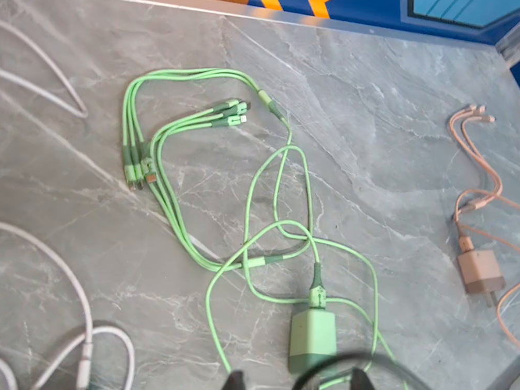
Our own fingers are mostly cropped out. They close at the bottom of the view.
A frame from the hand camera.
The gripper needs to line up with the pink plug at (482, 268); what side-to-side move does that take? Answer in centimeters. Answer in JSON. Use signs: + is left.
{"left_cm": -21}
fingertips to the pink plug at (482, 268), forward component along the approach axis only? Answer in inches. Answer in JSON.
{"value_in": 10}
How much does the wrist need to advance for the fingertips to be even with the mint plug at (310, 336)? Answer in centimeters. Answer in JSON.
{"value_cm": 14}
